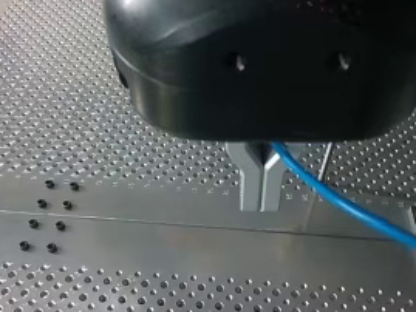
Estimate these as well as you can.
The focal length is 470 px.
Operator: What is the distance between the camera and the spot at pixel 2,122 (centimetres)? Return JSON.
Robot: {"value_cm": 66.5}
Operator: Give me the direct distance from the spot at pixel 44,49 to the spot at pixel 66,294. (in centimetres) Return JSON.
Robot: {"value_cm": 45.0}
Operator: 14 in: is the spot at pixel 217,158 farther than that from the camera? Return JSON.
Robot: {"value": true}
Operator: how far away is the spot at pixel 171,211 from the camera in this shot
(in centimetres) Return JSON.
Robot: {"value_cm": 56.5}
